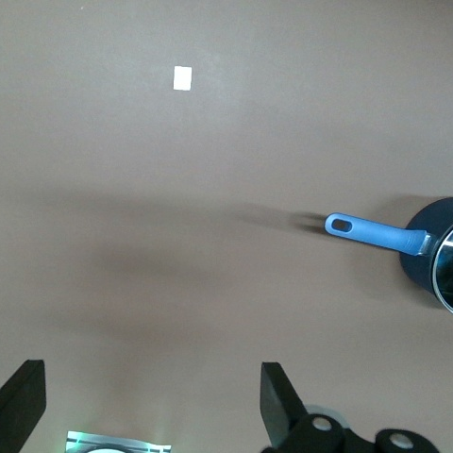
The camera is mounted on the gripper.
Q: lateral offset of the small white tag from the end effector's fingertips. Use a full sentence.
The horizontal offset in the image from the tool tip to the small white tag is 0.017 meters to the right.
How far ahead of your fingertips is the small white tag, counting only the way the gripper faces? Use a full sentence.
Moving straight along its axis, the tool tip reaches the level of the small white tag after 0.369 meters.
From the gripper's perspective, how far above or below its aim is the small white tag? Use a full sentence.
Seen from the wrist camera, the small white tag sits off the gripper axis vertically, at 0.242 meters up.
